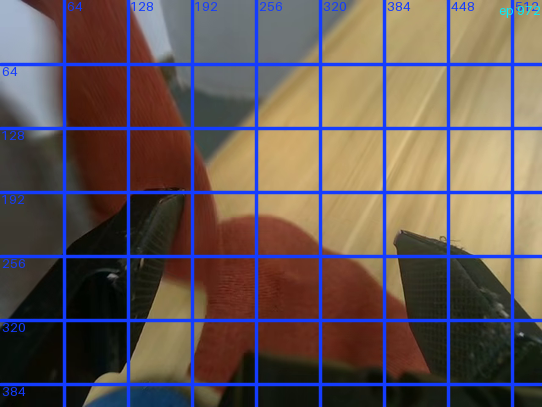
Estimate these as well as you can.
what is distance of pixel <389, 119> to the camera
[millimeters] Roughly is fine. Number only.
275
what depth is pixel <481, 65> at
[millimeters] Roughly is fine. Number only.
294
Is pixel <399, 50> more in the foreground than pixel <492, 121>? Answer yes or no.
No
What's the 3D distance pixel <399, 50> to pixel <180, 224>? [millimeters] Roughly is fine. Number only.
304
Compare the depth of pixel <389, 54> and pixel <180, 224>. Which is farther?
pixel <389, 54>
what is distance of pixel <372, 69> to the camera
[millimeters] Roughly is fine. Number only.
310
